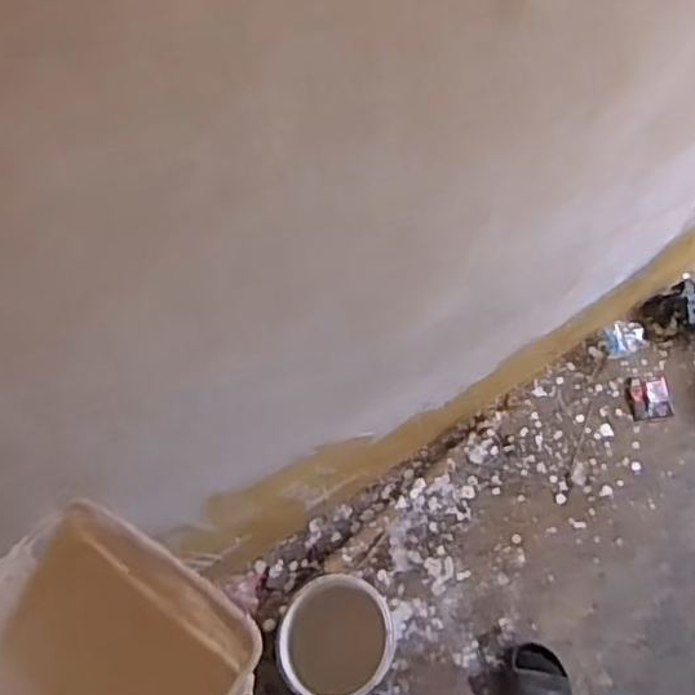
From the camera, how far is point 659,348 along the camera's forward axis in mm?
1501

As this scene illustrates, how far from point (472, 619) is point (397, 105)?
3.513 ft

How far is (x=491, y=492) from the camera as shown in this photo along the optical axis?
1.43 meters

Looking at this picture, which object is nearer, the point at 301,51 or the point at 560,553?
the point at 301,51

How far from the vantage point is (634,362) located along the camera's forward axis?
1480mm

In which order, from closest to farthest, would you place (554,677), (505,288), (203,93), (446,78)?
(203,93)
(446,78)
(505,288)
(554,677)

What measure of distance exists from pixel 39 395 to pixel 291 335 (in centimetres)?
23.9

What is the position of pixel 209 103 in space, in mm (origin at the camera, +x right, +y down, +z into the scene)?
(-85, -152, 443)

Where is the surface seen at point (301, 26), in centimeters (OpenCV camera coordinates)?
(-2.9, -19.6, 42.0)

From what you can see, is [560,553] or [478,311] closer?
[478,311]

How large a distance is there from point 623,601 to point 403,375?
65.8 cm

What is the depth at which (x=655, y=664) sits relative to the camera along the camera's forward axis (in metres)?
1.30

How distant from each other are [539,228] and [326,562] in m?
0.80

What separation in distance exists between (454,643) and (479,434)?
360mm

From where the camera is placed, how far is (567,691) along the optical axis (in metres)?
1.27

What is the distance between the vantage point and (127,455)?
2.465 feet

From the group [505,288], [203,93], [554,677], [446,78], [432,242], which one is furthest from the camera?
[554,677]

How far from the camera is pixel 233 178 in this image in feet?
1.69

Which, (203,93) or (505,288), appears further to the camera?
(505,288)

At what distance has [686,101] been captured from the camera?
78.4cm

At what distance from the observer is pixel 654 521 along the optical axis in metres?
1.37

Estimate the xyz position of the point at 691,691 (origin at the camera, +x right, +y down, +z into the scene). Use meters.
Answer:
(0.591, 0.579, 1.277)

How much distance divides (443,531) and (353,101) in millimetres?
1062
